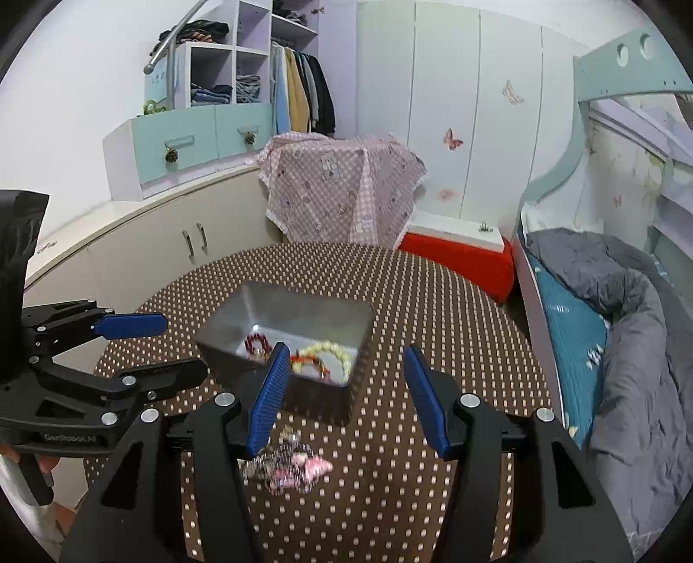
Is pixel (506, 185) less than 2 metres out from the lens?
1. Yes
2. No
1.
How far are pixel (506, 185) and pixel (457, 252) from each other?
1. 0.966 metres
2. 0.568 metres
2.
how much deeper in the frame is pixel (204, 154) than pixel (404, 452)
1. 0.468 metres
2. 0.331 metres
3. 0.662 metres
3.
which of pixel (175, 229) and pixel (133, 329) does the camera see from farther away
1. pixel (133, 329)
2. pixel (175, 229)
2.
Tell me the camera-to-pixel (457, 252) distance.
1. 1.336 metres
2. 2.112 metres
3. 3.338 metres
1.
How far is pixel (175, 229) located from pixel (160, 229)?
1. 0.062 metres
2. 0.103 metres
1.
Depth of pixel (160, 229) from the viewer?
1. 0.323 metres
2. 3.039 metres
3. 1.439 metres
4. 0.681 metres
4.
